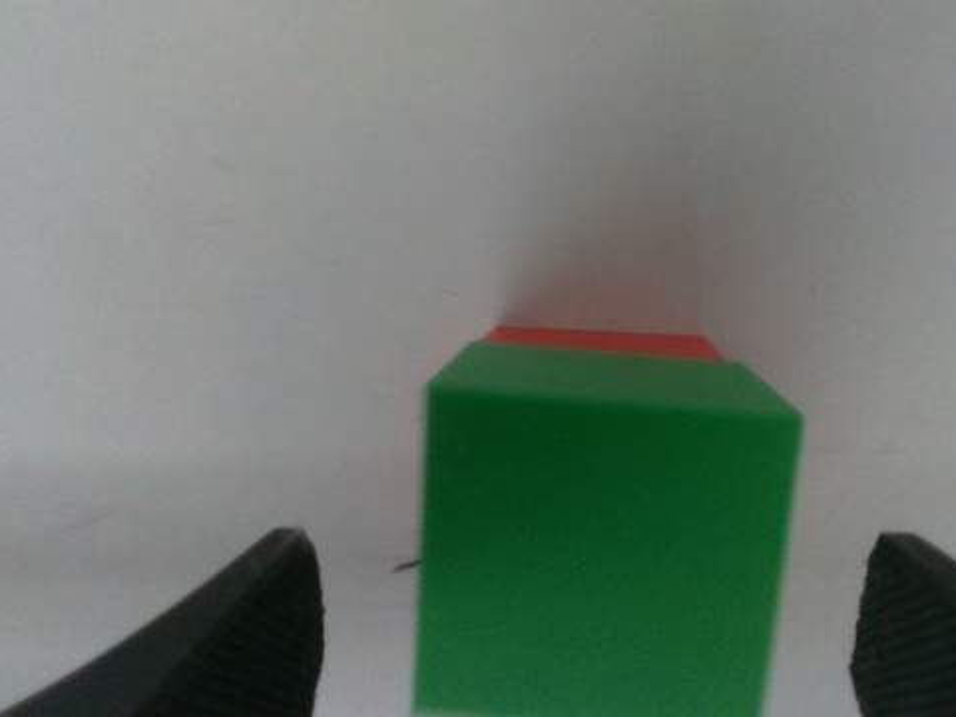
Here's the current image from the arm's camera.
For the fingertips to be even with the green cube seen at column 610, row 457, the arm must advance 0.02 meters.
